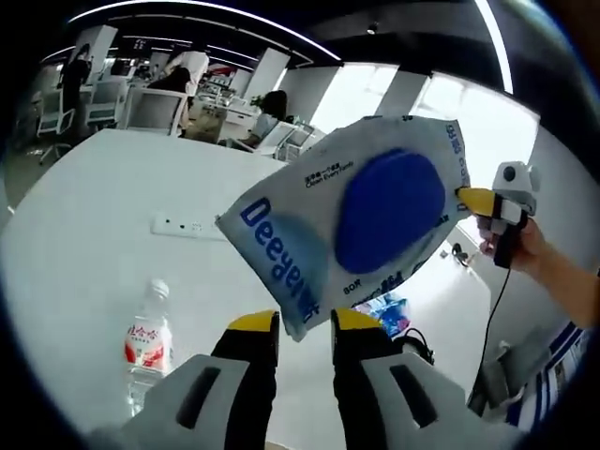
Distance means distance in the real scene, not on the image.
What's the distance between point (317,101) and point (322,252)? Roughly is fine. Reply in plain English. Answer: Point (317,101) and point (322,252) sit about 486 cm from each other.
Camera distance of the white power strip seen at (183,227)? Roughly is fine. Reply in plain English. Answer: In this image, the depth of the white power strip seen at (183,227) is roughly 32 cm.
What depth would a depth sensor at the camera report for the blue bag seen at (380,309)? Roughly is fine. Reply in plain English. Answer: The range from the camera to the blue bag seen at (380,309) is 33 cm.
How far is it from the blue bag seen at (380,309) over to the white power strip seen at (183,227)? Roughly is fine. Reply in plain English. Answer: The segment joining the blue bag seen at (380,309) and the white power strip seen at (183,227) has a length of 41 cm.
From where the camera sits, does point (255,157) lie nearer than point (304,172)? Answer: No.
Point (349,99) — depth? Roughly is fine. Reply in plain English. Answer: From the viewpoint of this photo, point (349,99) is 328 cm away.
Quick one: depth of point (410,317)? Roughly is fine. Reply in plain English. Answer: From where the picture was taken, point (410,317) is about 40 cm away.
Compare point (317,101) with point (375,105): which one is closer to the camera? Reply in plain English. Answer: Of point (375,105) and point (317,101), the one nearer the lens is point (375,105).
